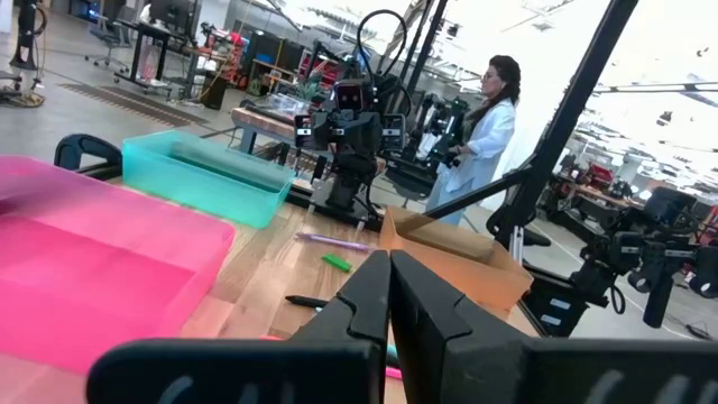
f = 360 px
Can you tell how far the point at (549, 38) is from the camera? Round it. 12 feet.
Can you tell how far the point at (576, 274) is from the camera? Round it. 3 feet.
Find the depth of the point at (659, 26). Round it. 12 feet.
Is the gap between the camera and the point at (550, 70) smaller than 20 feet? Yes.
